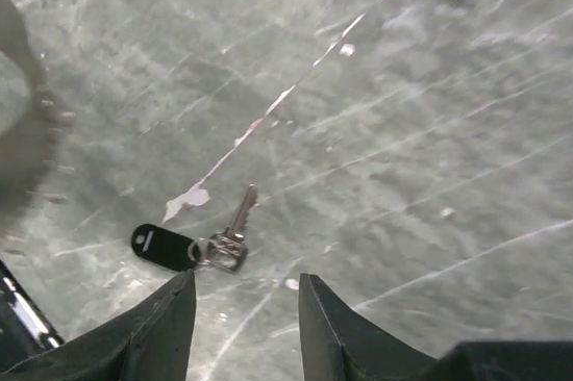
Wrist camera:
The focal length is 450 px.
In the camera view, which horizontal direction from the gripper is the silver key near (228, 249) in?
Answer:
left
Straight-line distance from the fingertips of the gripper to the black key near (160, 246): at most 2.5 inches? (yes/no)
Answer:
no
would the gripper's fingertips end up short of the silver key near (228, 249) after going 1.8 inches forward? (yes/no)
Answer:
yes
